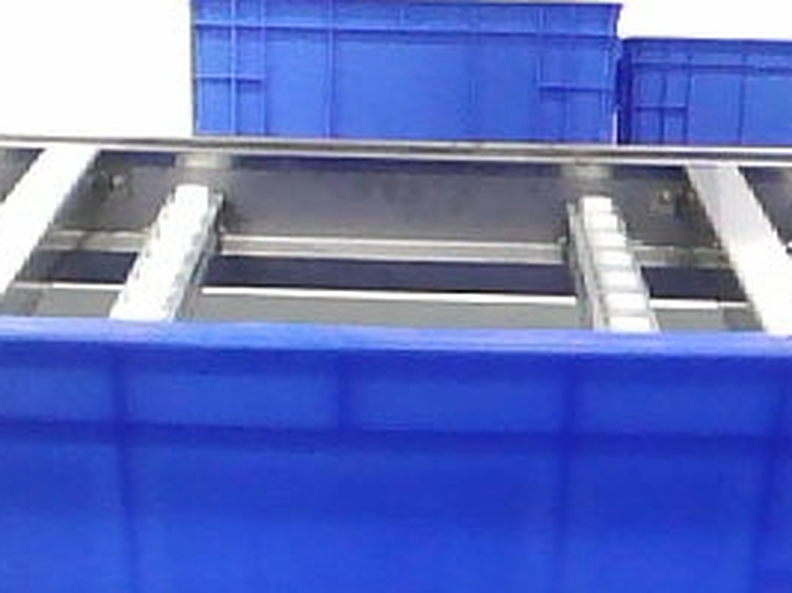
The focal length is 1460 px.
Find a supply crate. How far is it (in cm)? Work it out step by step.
Pixel: (295, 66)
Edge pixels: (195, 64), (613, 73)
Size in pixels = √((613 − 195)² + (73 − 64)²) = 418 px
Real size ≈ 40.9 cm
Depth = focal length × real size ÷ size in pixels = 1460 × 40.9 ÷ 418 = 142.9 cm
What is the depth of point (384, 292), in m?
1.104
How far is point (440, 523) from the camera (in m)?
0.466
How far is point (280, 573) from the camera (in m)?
0.476
